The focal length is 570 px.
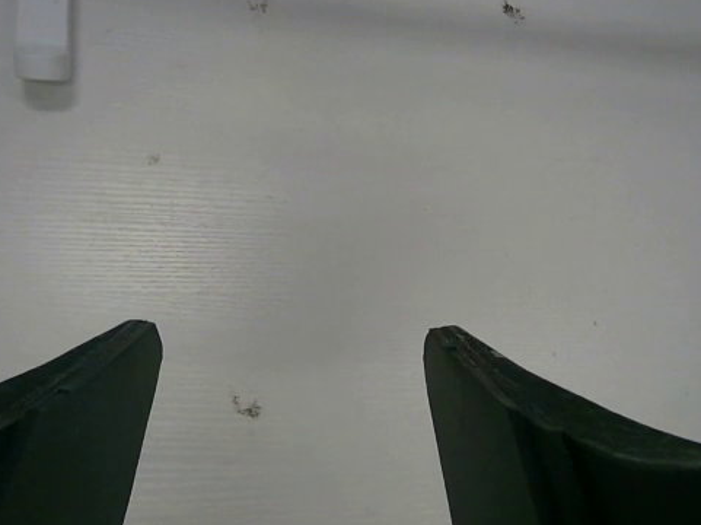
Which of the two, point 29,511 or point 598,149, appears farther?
point 598,149

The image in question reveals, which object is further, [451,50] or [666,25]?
[666,25]

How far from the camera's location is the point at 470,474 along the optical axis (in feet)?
0.365

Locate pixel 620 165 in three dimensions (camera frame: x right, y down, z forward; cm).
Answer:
(19.6, -7.1, 42.9)

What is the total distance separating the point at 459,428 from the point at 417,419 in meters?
0.229

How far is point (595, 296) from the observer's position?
393 millimetres

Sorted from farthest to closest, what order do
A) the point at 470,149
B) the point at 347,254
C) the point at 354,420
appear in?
the point at 470,149
the point at 347,254
the point at 354,420

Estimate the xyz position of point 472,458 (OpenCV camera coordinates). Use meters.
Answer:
(0.023, 0.037, 0.109)

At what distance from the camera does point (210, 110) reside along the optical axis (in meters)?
0.361

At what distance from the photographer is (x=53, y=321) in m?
0.303

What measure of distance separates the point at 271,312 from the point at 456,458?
0.225 m

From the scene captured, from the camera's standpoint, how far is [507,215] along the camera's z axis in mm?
394

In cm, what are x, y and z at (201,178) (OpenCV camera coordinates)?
(-9.2, -5.2, 34.7)

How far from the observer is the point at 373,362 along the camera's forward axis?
342mm

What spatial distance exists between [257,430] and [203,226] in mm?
124

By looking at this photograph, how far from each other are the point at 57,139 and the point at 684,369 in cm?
43.1

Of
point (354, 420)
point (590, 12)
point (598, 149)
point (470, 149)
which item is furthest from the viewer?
point (590, 12)

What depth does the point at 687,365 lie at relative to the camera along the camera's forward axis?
15.55 inches

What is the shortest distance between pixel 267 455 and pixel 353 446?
0.162 feet

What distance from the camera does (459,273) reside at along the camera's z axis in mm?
373

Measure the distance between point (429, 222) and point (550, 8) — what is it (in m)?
0.215

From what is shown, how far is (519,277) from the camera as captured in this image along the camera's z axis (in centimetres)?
38.2

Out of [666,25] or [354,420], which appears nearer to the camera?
[354,420]
